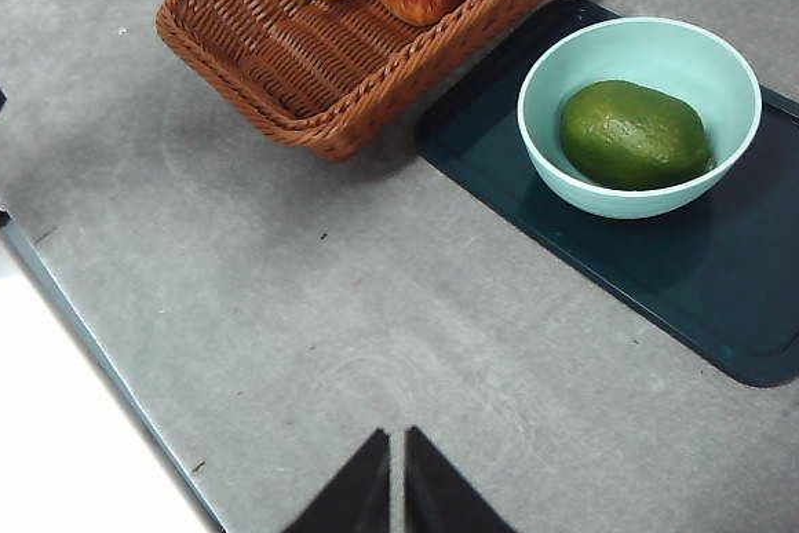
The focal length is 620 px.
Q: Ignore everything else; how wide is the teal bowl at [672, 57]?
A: 11.8 cm
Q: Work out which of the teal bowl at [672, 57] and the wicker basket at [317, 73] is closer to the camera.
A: the teal bowl
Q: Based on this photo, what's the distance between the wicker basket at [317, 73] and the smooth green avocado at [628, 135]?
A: 23.3 cm
